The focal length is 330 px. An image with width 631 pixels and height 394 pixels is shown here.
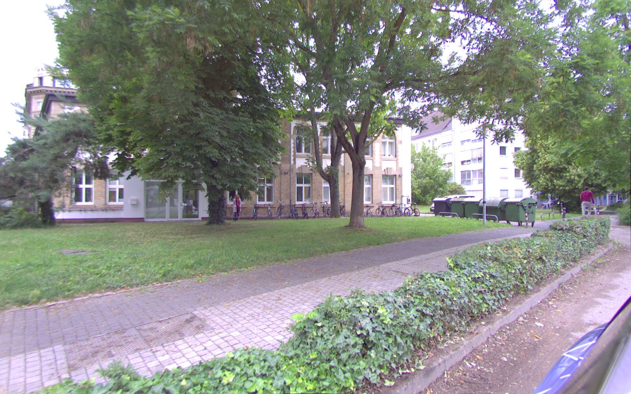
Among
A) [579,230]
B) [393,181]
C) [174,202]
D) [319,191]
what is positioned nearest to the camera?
[579,230]

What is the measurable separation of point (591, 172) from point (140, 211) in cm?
3685

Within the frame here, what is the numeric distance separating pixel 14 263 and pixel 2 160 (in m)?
11.0

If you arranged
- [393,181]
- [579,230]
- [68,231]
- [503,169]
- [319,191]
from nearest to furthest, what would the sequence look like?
[579,230], [68,231], [319,191], [393,181], [503,169]

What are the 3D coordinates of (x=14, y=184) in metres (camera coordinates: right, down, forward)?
(-12.88, -0.39, 14.16)

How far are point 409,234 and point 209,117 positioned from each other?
25.7ft

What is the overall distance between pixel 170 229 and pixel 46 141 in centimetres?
700

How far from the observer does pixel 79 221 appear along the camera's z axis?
19.3 m

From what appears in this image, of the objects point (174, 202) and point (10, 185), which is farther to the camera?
point (174, 202)

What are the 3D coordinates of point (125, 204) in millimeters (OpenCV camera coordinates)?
(-11238, 623, 19729)

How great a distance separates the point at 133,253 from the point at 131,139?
6580mm

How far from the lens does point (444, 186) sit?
136 ft

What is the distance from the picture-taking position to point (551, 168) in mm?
30654

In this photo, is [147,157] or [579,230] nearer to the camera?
[579,230]

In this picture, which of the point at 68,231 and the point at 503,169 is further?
the point at 503,169

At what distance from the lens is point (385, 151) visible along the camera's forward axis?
26.9 m

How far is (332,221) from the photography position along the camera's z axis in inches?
664

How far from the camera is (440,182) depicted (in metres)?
40.8

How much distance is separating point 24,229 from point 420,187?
38.0 m

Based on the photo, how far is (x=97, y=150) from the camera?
57.4ft

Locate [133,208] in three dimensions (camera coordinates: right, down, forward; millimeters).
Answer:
(-10817, 887, 19841)

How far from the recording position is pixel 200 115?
381 inches

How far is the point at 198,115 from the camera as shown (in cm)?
968
